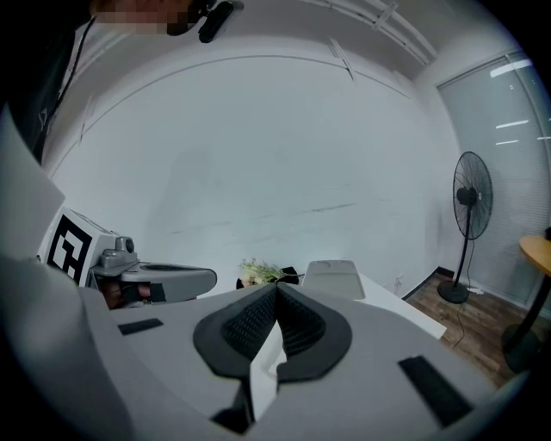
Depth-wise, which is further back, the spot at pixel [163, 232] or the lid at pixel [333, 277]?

The spot at pixel [163, 232].

